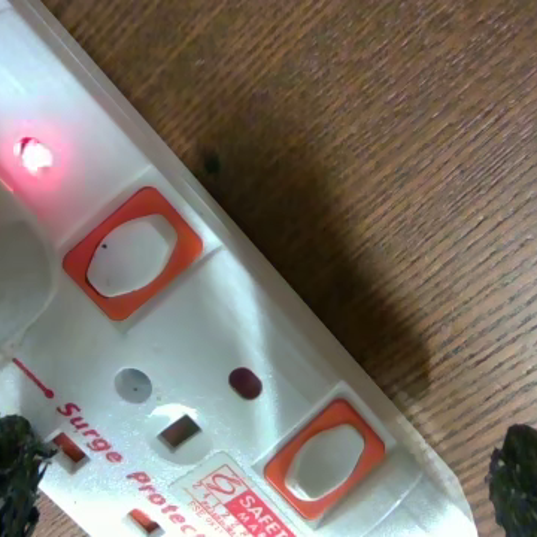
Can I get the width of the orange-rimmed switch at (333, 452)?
Best guess: 2.2 centimetres.
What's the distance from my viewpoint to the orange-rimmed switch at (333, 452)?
Approximately 9.4 centimetres.
